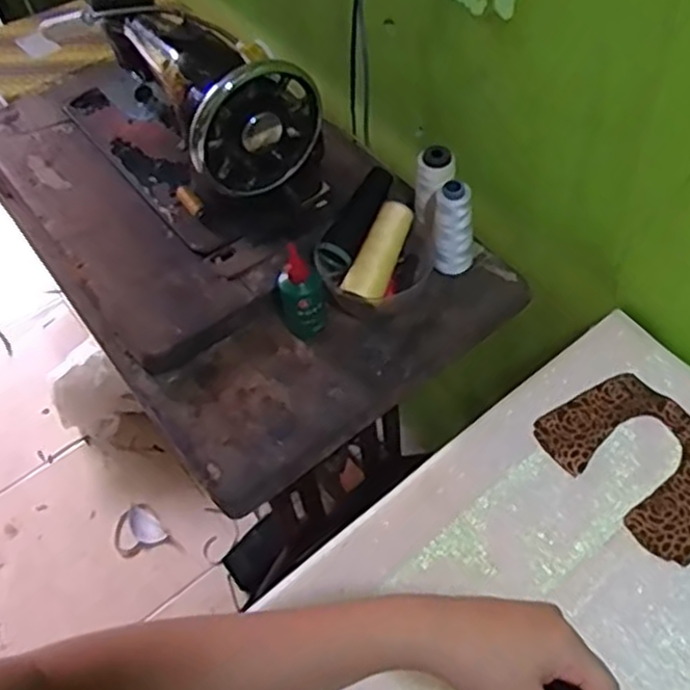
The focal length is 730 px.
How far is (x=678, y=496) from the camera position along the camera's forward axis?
0.62 m

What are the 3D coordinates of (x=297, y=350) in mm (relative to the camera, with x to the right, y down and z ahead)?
(-47, 5, 756)

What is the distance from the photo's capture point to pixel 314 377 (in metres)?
0.73

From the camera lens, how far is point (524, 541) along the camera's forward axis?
61.7 centimetres

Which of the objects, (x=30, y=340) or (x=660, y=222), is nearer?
(x=660, y=222)

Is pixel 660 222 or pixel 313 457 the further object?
pixel 313 457

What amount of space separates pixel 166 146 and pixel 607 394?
60.4cm

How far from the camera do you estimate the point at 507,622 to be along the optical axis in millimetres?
404

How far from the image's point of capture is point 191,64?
722 mm

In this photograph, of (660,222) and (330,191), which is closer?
(660,222)

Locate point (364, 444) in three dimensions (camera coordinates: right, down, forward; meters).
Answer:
(0.035, 0.168, 1.267)

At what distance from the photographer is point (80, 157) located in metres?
0.93

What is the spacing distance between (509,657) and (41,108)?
0.91m

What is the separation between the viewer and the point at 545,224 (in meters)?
0.79

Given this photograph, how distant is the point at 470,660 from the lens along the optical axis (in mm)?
388

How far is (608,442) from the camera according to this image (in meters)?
0.65

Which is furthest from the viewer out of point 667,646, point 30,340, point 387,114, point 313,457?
point 30,340

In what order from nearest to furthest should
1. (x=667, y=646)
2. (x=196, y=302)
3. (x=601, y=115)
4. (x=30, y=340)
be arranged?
1. (x=667, y=646)
2. (x=601, y=115)
3. (x=196, y=302)
4. (x=30, y=340)

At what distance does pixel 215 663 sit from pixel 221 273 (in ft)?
1.61

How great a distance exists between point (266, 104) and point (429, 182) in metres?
0.19

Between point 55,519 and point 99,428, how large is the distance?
0.586 feet

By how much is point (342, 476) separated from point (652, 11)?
2.988ft

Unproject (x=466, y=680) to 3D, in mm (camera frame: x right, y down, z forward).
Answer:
(63, 171, 386)
